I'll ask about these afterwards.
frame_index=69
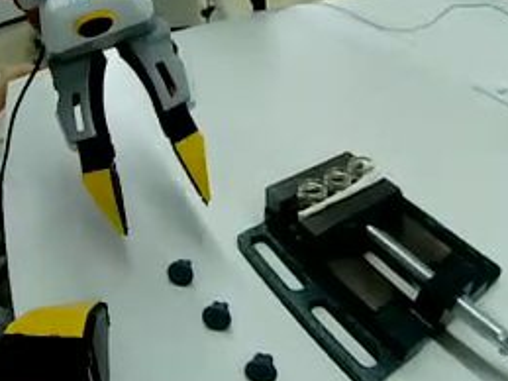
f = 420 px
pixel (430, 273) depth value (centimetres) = 24
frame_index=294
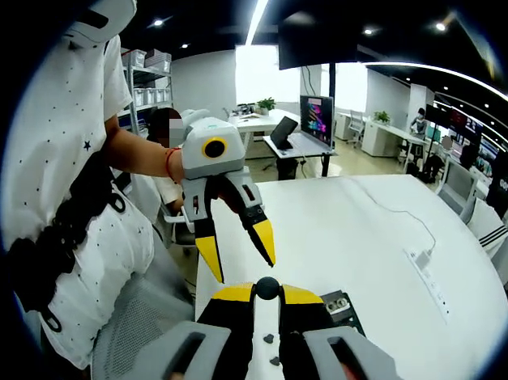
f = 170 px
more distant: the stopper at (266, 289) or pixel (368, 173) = pixel (368, 173)
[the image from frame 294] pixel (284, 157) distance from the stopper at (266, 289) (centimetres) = 61
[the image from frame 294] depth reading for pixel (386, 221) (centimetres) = 45
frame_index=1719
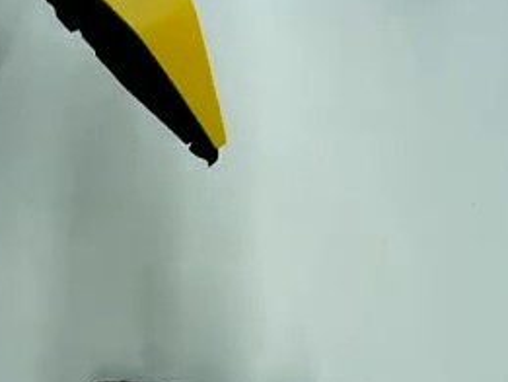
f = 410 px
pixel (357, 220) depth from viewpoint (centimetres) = 21
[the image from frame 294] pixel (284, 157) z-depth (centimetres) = 67
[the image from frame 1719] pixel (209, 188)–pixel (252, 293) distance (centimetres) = 6
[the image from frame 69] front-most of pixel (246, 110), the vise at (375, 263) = vise at (375, 263)
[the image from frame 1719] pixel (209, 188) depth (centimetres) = 21
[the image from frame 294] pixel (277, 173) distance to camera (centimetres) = 251
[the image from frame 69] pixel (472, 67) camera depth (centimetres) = 54
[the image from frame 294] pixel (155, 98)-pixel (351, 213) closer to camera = pixel (351, 213)
